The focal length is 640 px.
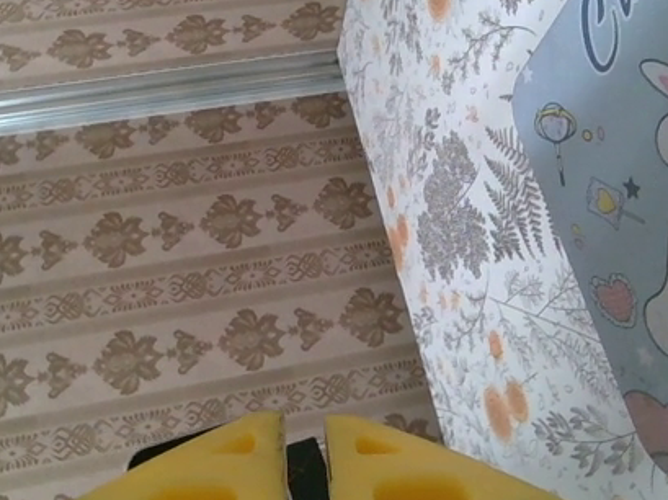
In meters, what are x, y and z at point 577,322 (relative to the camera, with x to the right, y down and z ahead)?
(0.129, 0.038, 0.351)

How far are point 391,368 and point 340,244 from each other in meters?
0.153

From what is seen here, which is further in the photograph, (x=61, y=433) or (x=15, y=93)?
(x=15, y=93)

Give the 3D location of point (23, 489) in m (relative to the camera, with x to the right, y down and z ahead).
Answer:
(-0.309, 0.238, 0.633)

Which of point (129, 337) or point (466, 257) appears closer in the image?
point (466, 257)

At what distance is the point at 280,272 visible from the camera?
0.739 metres

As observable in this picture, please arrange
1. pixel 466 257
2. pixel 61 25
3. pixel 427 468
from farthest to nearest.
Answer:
pixel 61 25 > pixel 466 257 > pixel 427 468

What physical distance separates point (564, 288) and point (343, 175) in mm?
460

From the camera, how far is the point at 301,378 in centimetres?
70.4

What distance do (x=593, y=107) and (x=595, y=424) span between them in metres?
0.230

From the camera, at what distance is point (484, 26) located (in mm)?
385

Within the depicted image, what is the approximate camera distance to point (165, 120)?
0.784m

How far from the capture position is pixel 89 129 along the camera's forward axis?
76.6 cm

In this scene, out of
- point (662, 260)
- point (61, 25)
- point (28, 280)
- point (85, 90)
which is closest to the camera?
point (662, 260)

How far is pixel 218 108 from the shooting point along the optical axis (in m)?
0.798

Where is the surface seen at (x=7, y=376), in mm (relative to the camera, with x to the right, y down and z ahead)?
(-345, 134, 663)

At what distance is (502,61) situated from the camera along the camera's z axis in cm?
37.1

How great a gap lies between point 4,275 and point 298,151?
0.371 m

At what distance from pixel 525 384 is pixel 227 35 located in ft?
1.721

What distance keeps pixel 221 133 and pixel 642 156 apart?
2.210 ft

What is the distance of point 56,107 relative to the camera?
0.746 m

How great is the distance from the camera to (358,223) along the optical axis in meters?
0.771

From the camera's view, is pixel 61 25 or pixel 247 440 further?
pixel 61 25
